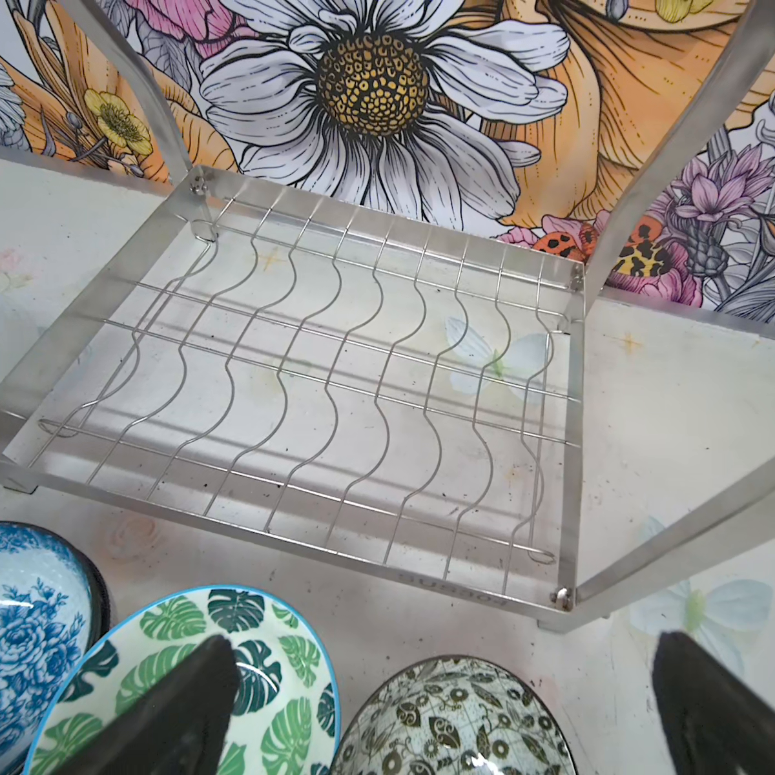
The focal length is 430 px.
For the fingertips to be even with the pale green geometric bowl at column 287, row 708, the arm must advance 0.080 m.
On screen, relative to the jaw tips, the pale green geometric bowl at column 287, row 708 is lower.
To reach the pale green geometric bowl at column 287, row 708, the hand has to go left.
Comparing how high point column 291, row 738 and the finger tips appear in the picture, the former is lower.
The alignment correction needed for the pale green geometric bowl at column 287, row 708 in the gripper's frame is 0.083 m left and 0.151 m down.
